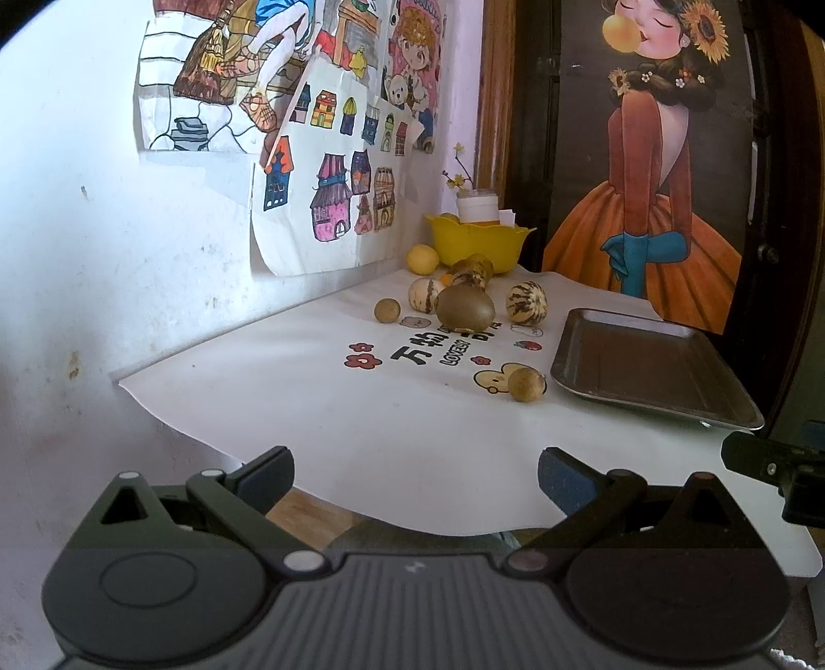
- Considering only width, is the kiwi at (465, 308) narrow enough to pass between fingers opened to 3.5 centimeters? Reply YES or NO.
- NO.
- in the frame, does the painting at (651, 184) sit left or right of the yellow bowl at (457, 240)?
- Right.
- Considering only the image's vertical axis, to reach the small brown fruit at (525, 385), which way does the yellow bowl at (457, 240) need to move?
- Down.
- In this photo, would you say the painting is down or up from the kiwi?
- Up.
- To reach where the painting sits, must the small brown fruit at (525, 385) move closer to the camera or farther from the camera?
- Farther.
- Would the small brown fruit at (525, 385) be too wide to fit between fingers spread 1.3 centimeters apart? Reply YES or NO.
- YES.
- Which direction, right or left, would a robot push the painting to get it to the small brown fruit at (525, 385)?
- Left.
